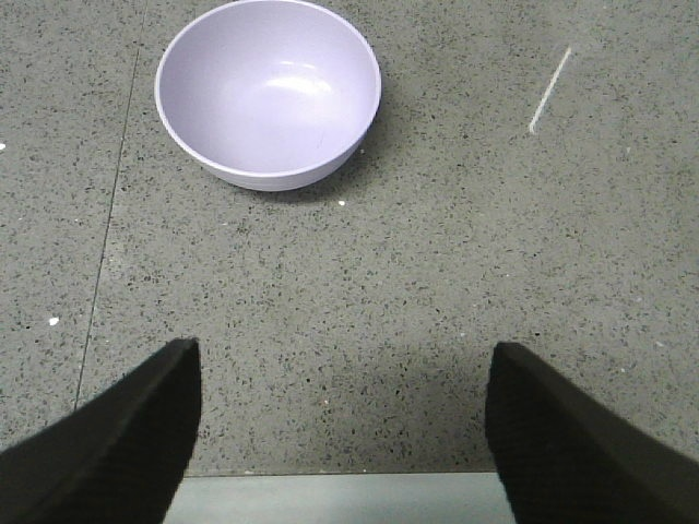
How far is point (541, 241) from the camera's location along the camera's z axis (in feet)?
1.152

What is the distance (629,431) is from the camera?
8.3 cm

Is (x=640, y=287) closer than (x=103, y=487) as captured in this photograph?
No

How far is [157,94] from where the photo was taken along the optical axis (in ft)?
1.037

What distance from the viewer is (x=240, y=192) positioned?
14.00 inches

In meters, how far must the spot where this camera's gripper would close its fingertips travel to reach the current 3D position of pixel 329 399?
0.195

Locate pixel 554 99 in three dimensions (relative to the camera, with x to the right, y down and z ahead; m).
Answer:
(0.150, -0.106, 0.399)

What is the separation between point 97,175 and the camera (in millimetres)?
359

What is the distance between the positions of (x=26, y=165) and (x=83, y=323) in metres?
0.121

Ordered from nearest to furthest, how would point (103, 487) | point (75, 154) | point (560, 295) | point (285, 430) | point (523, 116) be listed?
point (103, 487)
point (285, 430)
point (560, 295)
point (75, 154)
point (523, 116)

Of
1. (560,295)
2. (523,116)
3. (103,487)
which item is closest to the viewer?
(103,487)

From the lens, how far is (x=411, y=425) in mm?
303

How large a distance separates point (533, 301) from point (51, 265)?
295 millimetres

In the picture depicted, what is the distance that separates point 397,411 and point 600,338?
0.131 m

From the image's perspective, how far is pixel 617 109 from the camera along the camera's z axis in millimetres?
397

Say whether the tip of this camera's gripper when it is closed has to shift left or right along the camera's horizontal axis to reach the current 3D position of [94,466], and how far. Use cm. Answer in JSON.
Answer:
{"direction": "left", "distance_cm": 3.3}

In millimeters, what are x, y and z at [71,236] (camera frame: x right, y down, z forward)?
(-173, -5, 341)

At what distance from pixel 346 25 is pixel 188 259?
0.578 ft

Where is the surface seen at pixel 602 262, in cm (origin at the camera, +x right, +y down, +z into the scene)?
(16.1, 1.2, 34.7)

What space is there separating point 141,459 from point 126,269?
0.873 feet

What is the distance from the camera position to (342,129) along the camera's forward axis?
1.166 ft

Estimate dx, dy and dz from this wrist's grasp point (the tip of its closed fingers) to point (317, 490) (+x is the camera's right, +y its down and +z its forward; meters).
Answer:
(-0.017, 0.100, 0.167)

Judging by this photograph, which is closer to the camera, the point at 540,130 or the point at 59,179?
the point at 59,179

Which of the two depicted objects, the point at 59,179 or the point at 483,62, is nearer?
the point at 59,179

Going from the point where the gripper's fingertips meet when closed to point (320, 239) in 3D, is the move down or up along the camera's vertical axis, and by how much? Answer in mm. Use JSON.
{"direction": "up", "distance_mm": 33}

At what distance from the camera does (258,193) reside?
355mm

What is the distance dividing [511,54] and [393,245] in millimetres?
187
